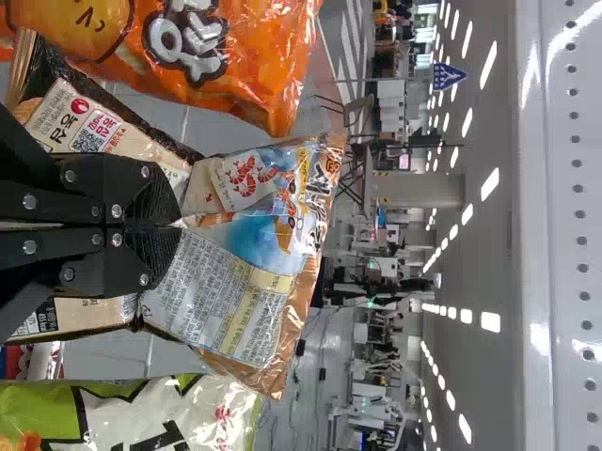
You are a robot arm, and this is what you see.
Q: the surface at (x=33, y=409) further from lens than the surface at (x=552, y=165)
(Y/N)
A: N
Q: At what distance from the camera does the surface at (x=47, y=382) appear in centimeters?
A: 21.9 centimetres
Q: Looking at this photo, what's the depth of the surface at (x=553, y=87) in centimeters?
A: 24.8 centimetres
Q: How far does the surface at (x=47, y=382) sit from the surface at (x=152, y=38) in centimeters?
A: 22.3 centimetres
